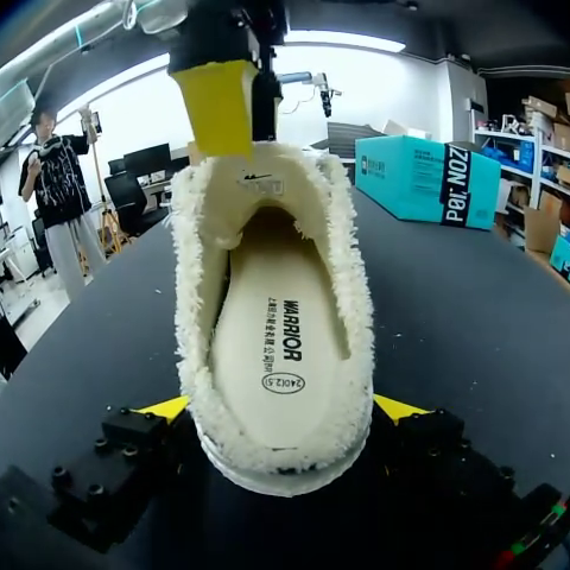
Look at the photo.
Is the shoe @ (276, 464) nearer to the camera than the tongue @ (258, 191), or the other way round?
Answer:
the shoe
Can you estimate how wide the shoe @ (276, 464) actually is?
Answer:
roughly 6.8 centimetres
